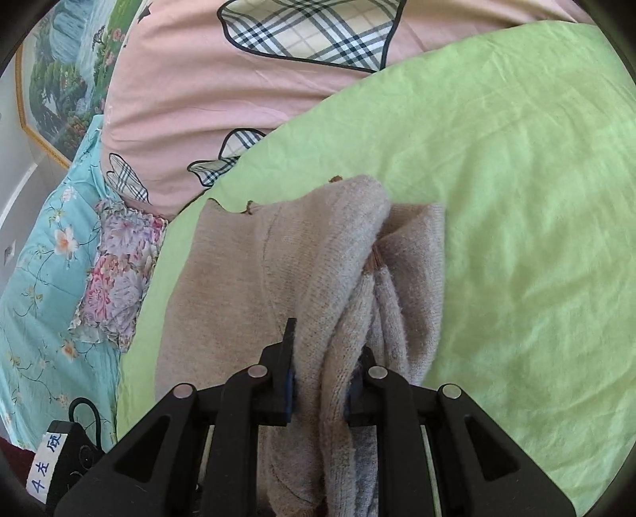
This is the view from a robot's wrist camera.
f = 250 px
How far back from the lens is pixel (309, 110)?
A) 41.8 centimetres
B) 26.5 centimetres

B

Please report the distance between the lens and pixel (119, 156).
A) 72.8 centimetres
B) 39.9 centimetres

B

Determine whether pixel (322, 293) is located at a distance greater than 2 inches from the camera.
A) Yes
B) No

A

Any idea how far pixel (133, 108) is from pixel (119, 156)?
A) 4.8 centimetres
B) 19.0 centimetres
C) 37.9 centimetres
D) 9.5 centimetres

B

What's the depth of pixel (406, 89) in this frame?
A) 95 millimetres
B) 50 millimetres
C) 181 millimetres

C

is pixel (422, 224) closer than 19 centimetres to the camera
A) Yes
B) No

A

